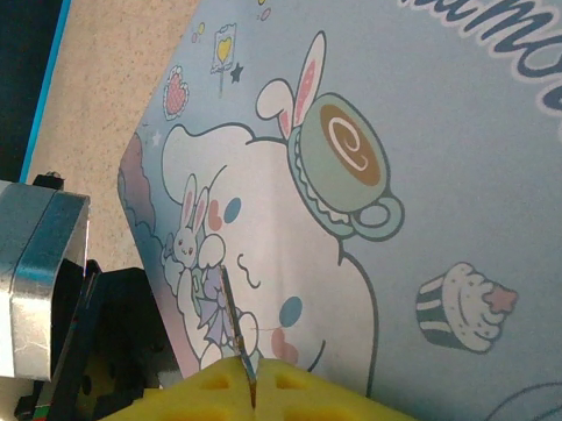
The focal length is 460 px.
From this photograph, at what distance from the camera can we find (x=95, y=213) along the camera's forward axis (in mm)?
378

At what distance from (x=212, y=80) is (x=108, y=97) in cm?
29.6

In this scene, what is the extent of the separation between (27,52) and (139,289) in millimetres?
549

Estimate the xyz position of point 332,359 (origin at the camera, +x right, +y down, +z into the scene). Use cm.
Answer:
(1.0, 2.9, 8.9)

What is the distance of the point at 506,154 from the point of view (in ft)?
0.244

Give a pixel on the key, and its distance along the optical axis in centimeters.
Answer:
(235, 327), 11.4 centimeters

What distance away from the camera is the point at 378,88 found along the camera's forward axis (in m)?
0.094

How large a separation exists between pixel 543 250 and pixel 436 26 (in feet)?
0.149

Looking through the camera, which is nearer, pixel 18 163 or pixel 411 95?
pixel 411 95

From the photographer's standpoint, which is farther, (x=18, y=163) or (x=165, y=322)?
(x=18, y=163)

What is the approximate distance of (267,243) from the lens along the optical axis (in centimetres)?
11.1

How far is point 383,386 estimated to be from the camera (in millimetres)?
80

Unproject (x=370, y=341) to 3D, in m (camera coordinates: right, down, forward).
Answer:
(0.016, 0.024, 0.083)

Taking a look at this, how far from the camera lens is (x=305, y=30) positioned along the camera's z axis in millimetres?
112

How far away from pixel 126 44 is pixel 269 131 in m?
0.326

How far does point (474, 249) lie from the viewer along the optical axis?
2.88 inches

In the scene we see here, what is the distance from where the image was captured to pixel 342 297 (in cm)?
9.0
